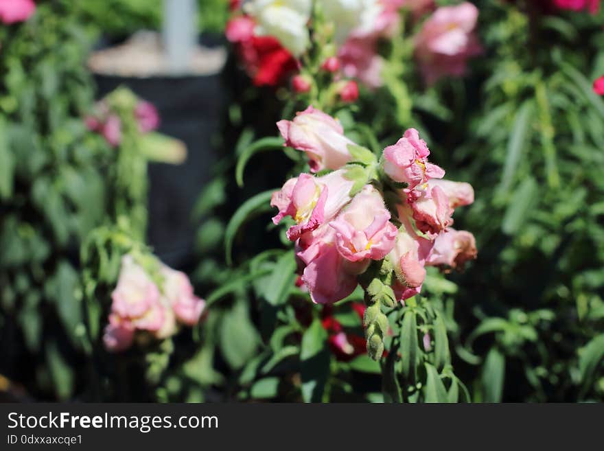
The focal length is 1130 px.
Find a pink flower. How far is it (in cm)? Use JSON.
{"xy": [409, 257], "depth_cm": 44.5}
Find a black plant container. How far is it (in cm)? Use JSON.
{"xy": [184, 178], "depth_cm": 128.7}
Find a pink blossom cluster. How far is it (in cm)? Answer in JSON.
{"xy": [364, 212], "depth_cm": 44.3}
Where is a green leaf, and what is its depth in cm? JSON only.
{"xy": [516, 145], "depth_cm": 68.2}
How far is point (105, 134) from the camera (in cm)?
91.3
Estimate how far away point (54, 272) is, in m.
0.864
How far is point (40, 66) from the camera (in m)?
0.842
